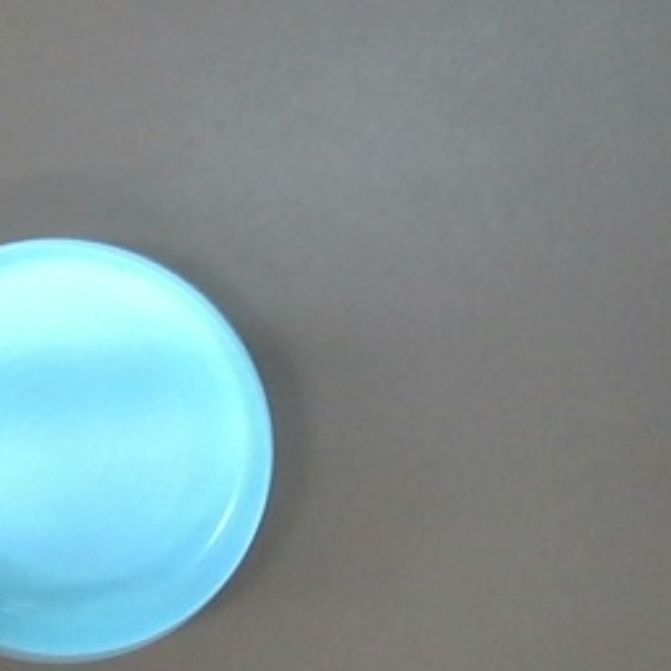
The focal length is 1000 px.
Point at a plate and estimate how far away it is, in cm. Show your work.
Pixel: (55, 432)
Edges: (58, 241), (58, 659)
Apparent size = 659 − 241 = 418 px
Real size ≈ 18.9 cm
Depth = focal length × real size / apparent size = 1000 × 18.9 / 418 = 45.2 cm
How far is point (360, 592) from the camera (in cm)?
46.1
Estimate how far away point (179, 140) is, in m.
0.430
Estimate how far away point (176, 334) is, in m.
0.441
